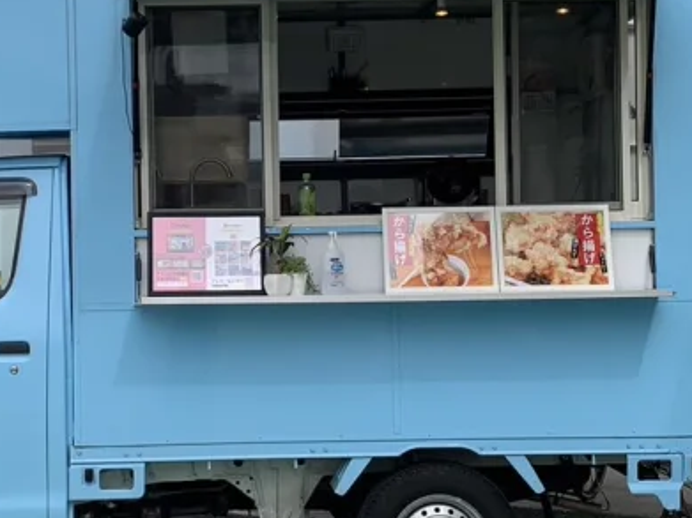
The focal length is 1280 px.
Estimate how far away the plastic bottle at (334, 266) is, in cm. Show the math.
Edge pixels: (333, 230), (330, 294)
Physical span ~ 28.4 cm
Apparent span = sqrt((333 - 330)**2 + (294 - 230)**2) = 64 px
Distance from the camera = focal length * physical span / apparent span = 1280 * 28.4 / 64 = 568.0 cm
